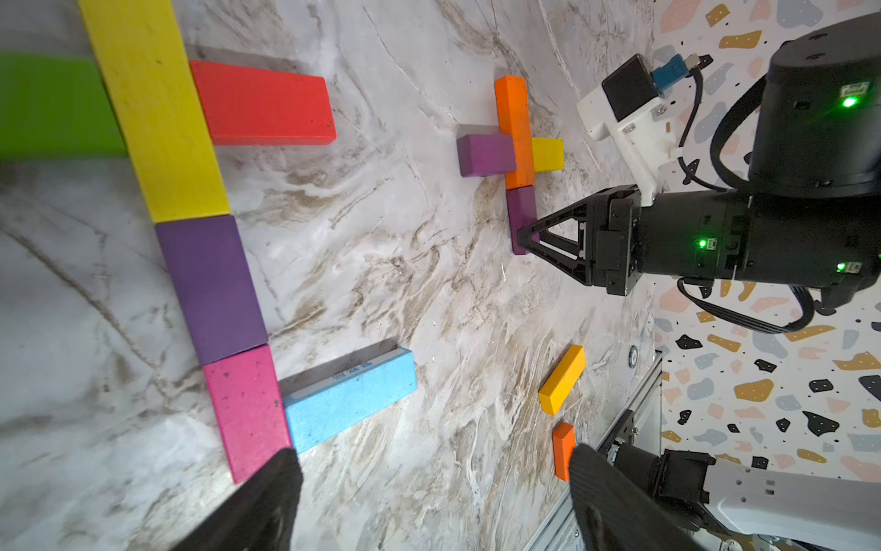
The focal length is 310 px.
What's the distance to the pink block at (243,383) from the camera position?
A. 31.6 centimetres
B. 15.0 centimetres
B
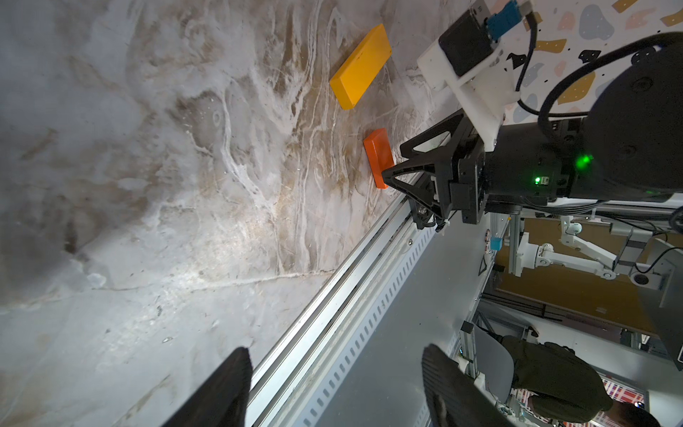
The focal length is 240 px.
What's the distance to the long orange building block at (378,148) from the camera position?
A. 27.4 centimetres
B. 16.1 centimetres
A
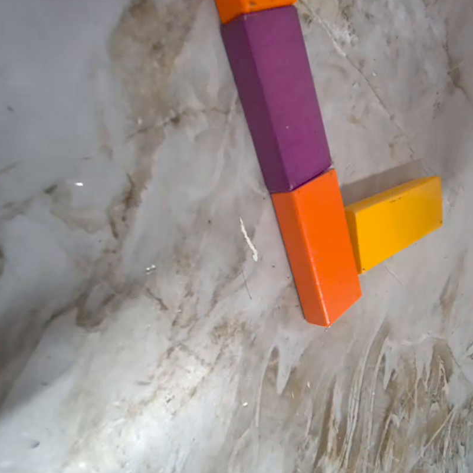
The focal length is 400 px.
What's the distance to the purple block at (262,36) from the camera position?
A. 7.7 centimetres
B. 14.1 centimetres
B
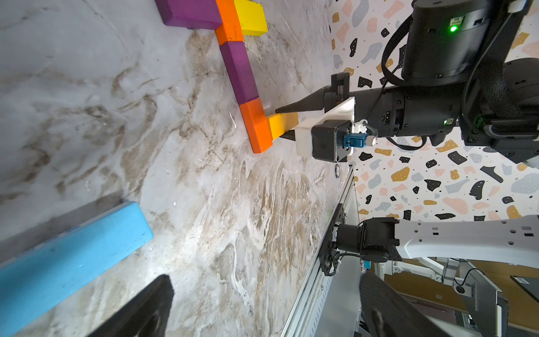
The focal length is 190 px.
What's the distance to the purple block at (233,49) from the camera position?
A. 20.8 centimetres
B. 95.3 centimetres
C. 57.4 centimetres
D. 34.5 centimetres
A
